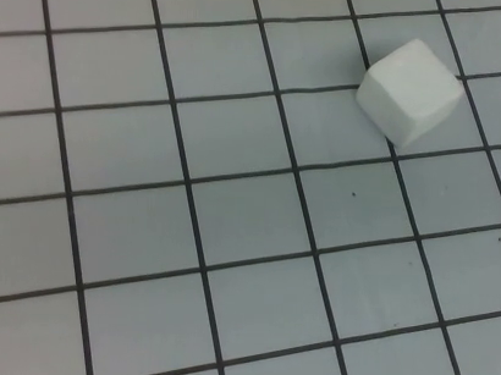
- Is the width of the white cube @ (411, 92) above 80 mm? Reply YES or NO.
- NO
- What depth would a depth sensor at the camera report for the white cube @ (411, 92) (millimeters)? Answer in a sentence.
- The white cube @ (411, 92) sits about 355 mm away.
